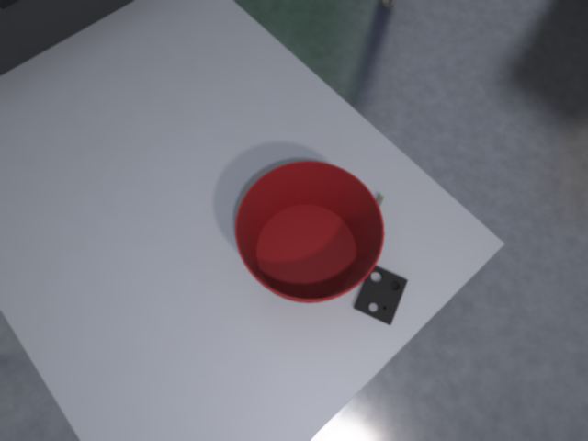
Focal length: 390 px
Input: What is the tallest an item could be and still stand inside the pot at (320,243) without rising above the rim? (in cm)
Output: 14 cm
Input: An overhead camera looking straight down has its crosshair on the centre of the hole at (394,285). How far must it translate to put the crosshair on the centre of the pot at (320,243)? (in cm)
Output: 19 cm
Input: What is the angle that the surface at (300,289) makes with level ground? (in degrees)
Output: 0°
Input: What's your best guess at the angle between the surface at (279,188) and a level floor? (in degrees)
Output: 81°
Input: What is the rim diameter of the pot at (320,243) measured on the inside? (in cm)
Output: 25 cm
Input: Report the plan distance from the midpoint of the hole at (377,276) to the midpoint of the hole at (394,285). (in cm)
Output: 4 cm
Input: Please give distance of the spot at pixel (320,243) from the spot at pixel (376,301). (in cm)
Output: 16 cm
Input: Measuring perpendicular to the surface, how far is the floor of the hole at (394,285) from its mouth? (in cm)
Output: 1 cm
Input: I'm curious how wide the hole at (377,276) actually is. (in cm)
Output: 2 cm
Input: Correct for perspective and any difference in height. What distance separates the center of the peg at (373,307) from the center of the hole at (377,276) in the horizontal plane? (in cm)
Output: 6 cm
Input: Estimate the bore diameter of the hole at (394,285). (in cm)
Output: 2 cm
